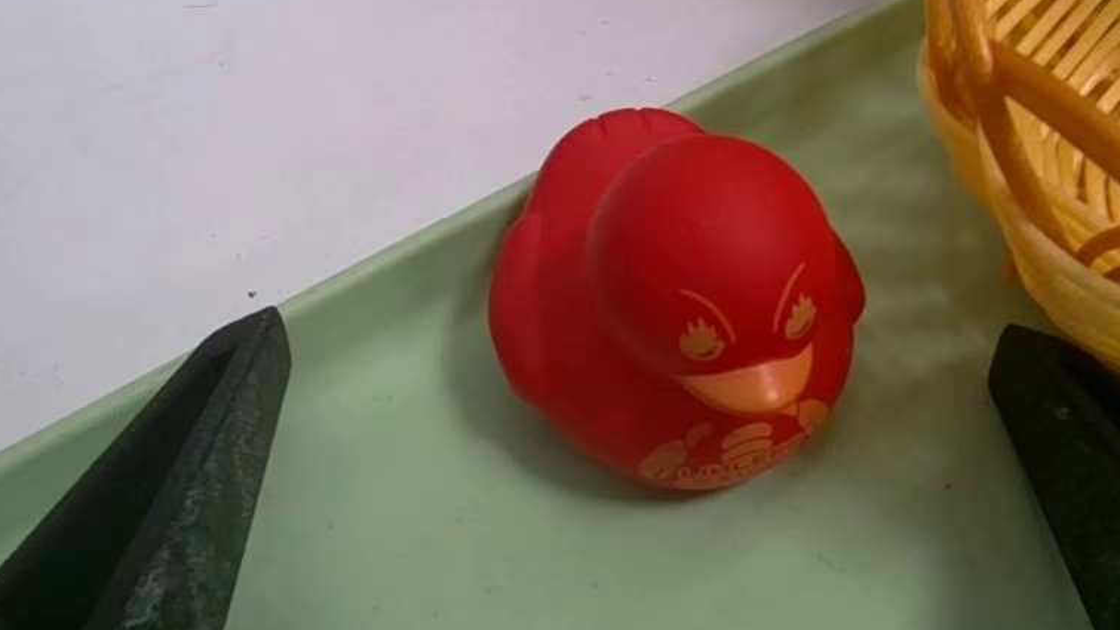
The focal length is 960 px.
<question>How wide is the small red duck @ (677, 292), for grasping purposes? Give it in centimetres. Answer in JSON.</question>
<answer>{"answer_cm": 4.6}</answer>
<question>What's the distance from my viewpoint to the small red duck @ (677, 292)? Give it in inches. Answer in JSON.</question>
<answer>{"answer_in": 4.1}</answer>
